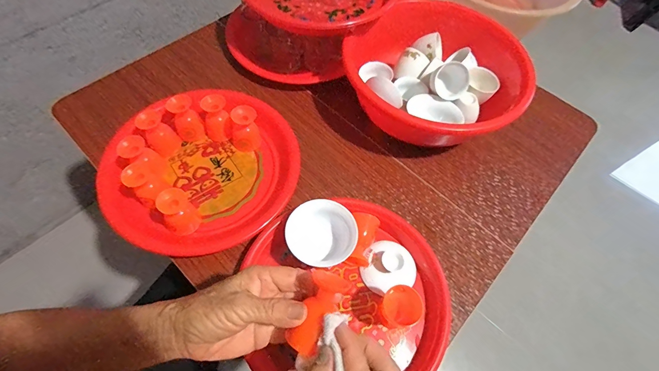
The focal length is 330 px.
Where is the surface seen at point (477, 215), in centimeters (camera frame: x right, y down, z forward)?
(21.0, 4.3, 47.3)

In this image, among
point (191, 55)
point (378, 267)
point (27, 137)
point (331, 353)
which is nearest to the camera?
point (331, 353)

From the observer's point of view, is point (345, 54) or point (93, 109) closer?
point (345, 54)

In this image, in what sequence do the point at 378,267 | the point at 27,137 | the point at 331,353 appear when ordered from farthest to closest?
the point at 27,137
the point at 378,267
the point at 331,353

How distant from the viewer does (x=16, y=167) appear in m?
0.790

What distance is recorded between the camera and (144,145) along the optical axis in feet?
1.434

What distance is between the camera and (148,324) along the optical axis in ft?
0.907

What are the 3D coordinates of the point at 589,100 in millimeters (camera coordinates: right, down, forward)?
(1382, -452, 1771)

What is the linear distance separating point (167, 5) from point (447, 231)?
831 mm

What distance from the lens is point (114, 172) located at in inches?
17.39

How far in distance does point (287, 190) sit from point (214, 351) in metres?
0.217

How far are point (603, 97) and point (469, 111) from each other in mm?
1747

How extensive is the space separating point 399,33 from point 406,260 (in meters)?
0.399

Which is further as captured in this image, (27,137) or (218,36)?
(27,137)

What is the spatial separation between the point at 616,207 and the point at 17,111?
5.631 ft

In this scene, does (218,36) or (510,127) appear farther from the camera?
(218,36)

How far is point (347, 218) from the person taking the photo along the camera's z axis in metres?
0.401

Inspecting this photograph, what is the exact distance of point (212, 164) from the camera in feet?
1.583

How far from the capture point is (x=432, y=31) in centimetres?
58.2

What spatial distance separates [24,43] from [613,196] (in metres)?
1.714

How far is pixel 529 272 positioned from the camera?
1.037m

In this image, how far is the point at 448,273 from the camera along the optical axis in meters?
0.433

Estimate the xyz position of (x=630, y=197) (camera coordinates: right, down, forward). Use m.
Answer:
(1.081, 0.044, 1.199)
